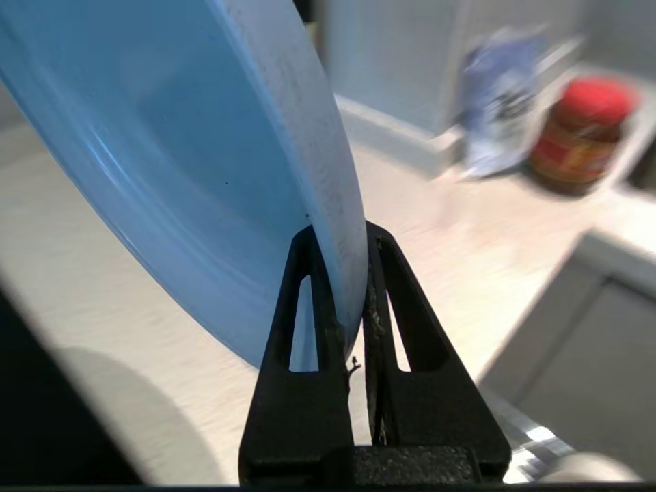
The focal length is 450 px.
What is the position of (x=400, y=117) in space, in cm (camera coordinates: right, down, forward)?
(8.7, -15.6, 54.5)

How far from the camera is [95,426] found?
0.996 feet

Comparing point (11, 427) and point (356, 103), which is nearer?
point (11, 427)

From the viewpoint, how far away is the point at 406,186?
0.526 metres

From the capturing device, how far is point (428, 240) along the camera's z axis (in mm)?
462

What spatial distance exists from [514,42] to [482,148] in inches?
4.55

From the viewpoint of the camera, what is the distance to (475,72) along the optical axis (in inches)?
19.28

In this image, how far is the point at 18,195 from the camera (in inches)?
19.46

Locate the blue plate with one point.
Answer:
[176,150]

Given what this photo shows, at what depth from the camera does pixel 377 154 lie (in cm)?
57.5

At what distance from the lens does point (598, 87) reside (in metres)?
0.471

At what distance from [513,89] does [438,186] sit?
0.130 meters

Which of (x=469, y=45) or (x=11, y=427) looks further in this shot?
(x=469, y=45)

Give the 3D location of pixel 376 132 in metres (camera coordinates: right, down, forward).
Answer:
(0.060, -0.143, 0.565)

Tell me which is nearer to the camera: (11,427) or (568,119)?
(11,427)

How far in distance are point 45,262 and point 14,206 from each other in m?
0.112

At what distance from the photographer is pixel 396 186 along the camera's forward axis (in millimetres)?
526

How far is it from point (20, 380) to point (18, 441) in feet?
0.169
